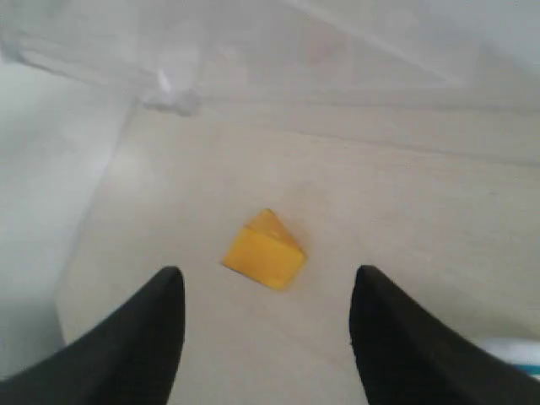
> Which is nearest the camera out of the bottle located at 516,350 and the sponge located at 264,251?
The bottle
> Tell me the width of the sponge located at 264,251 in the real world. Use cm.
5.2 cm
